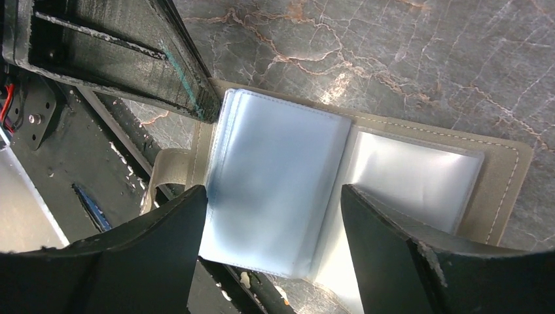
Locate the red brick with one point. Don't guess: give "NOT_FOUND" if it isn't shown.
NOT_FOUND
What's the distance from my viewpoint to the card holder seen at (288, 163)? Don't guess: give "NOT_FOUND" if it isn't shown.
approximately 0.145 metres
